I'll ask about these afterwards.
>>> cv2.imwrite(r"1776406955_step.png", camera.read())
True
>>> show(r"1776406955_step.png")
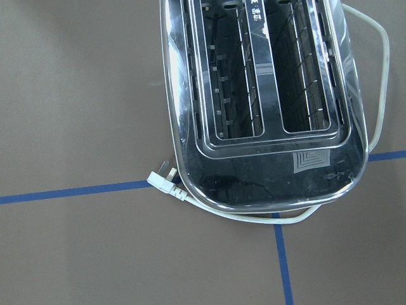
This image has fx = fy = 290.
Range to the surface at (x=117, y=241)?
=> 15.2 inches.
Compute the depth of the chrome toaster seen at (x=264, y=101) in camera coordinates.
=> 9.1 inches.
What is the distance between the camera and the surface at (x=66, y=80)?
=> 16.8 inches.
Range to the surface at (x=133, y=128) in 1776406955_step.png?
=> 16.3 inches.
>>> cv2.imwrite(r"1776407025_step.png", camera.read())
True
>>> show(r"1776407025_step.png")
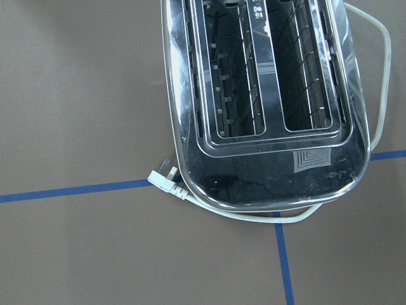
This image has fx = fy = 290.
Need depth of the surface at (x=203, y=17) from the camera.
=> 9.5 inches.
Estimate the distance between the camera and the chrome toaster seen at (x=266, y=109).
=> 9.0 inches.
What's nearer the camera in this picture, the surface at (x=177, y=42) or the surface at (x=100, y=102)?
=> The surface at (x=177, y=42).
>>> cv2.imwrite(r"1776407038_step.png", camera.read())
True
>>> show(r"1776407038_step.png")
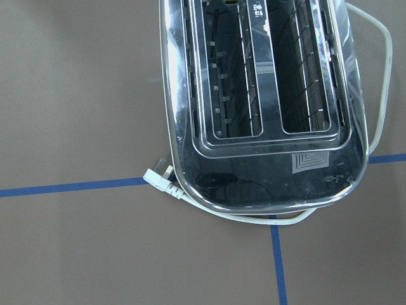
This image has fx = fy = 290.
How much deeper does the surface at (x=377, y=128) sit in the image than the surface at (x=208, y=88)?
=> 6.3 inches.
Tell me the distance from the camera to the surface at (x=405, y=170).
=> 16.0 inches.
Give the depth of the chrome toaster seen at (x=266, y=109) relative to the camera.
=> 8.8 inches.
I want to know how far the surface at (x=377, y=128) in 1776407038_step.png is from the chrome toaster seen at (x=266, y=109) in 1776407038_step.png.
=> 9.6 inches.
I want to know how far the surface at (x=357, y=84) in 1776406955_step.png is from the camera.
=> 9.3 inches.
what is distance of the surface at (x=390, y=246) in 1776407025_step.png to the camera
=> 15.3 inches.
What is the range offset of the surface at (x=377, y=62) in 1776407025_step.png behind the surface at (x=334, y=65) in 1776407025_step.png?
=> 7.8 inches.
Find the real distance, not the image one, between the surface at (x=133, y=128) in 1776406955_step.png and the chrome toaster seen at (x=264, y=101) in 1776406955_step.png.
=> 9.3 inches.
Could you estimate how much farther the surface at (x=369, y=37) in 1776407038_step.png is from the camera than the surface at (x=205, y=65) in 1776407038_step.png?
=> 8.3 inches.
